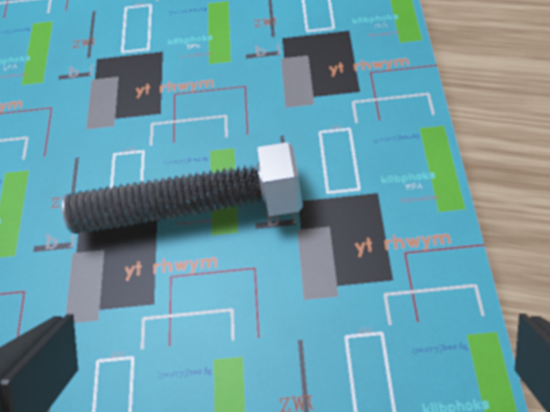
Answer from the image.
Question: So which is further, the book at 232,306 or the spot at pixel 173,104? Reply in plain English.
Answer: The farther one is the spot at pixel 173,104.

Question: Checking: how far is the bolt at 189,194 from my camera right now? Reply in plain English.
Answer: That's 6 inches.

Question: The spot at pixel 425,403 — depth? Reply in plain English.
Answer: 5 inches from the camera.

